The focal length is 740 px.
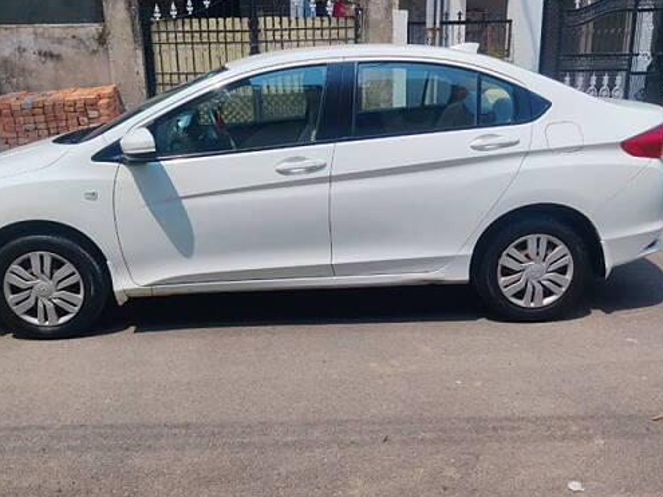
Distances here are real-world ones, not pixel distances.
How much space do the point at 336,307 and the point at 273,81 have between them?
1612 mm

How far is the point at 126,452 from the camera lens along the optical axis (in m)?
3.39

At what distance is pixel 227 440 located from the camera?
349cm

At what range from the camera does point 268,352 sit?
443 cm

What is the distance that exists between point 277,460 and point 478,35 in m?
9.54

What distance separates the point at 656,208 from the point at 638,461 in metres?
2.05

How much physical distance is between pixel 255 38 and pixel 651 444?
25.5ft

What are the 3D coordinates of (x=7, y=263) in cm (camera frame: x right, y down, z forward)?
(-199, 9, 443)

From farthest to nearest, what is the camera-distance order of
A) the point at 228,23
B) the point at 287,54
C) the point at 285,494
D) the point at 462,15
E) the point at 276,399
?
1. the point at 462,15
2. the point at 228,23
3. the point at 287,54
4. the point at 276,399
5. the point at 285,494

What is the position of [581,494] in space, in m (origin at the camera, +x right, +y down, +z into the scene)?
(1.03, 1.01, 3.10)

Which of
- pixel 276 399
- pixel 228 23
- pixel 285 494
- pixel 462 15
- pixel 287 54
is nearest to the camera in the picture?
pixel 285 494

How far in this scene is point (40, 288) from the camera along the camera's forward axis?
450cm

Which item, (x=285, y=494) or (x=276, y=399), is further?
(x=276, y=399)

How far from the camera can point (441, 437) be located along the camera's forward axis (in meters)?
3.51

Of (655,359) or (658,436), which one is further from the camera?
(655,359)

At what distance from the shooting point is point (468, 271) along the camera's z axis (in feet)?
15.6

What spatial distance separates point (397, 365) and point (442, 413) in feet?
1.86

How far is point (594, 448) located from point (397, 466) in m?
0.91

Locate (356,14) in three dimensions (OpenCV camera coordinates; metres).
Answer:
(0.34, -3.20, 10.06)

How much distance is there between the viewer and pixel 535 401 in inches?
151

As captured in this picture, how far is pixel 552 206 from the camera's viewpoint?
4.68 metres

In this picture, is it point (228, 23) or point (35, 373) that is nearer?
point (35, 373)

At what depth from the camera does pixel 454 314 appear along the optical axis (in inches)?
197
